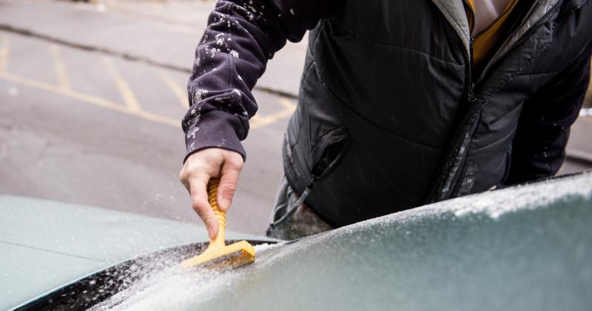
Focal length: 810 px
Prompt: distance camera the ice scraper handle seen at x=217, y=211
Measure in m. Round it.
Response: The distance from the camera to the ice scraper handle seen at x=217, y=211 is 1.30 m.

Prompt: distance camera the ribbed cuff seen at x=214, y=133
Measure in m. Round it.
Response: The distance from the camera to the ribbed cuff seen at x=214, y=133 is 1.31 m.

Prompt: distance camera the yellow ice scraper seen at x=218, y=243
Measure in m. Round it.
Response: The distance from the camera to the yellow ice scraper seen at x=218, y=243 is 1.27 m.

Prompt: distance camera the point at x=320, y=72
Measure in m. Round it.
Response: The distance from the camera to the point at x=320, y=72 is 1.60 m.

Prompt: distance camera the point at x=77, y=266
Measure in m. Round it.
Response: The distance from the camera to the point at x=77, y=266 is 1.44 m.

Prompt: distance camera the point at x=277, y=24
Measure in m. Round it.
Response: The distance from the camera to the point at x=277, y=24 is 1.44 m.

